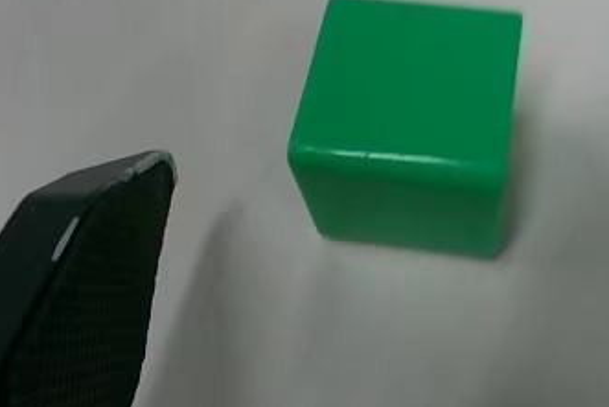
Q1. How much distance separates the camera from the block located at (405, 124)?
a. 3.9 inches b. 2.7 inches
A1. a

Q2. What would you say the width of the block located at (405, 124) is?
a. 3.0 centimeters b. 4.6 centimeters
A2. a

